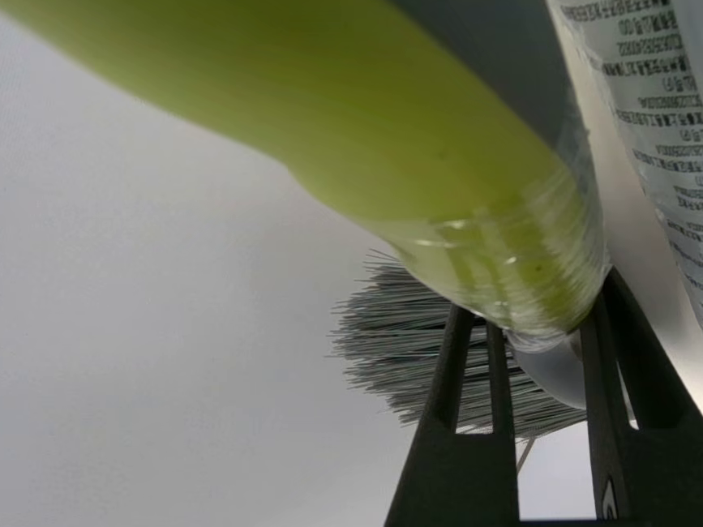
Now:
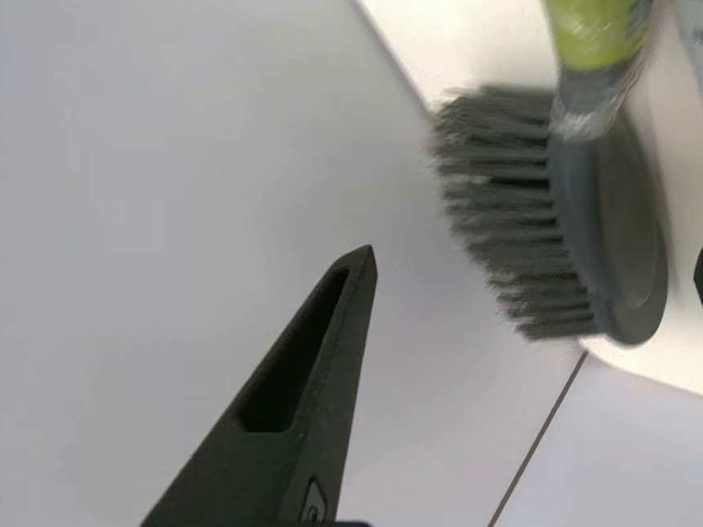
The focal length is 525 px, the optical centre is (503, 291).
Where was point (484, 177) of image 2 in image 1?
moved
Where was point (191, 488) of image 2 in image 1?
on the gripper
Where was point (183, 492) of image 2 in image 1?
on the gripper
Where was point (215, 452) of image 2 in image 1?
on the gripper
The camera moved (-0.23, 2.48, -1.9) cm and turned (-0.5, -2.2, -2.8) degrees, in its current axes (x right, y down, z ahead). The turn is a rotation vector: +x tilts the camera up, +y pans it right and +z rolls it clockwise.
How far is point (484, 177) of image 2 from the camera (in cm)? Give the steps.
Match in image 1: it moved, so can't triangulate
Depth ≈ 19.6 cm
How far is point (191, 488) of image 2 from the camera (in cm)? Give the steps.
Match in image 1: it moves with the camera, so can't triangulate
Depth ≈ 6.5 cm
